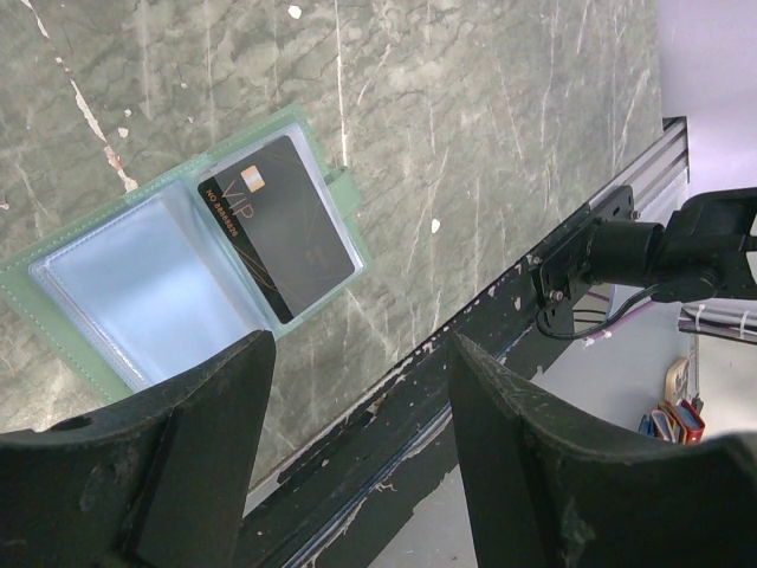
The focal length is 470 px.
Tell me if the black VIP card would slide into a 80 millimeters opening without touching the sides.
yep

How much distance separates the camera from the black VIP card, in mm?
234

